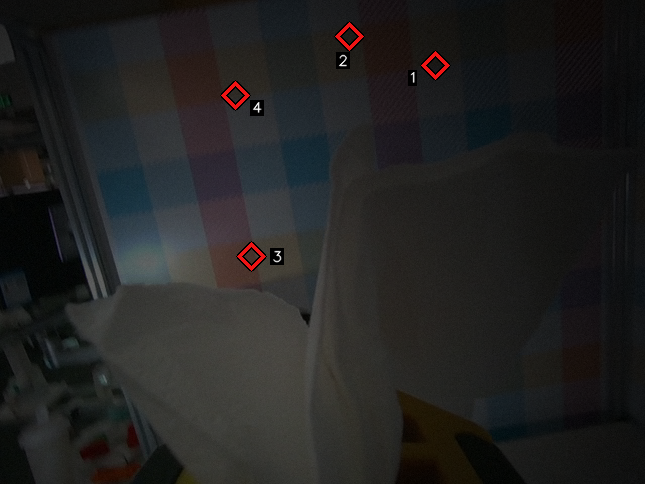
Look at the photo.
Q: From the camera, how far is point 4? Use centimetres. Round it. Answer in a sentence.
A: The photo places point 4 at a depth of 71 cm.
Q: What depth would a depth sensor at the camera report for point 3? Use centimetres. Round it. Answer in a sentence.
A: From the viewpoint of this photo, point 3 is 79 cm away.
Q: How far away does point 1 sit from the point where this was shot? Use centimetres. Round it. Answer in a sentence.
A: The range from the camera to point 1 is 72 cm.
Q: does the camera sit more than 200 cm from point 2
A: nope
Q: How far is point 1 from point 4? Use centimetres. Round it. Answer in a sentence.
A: Point 1 and point 4 are 37 cm apart.
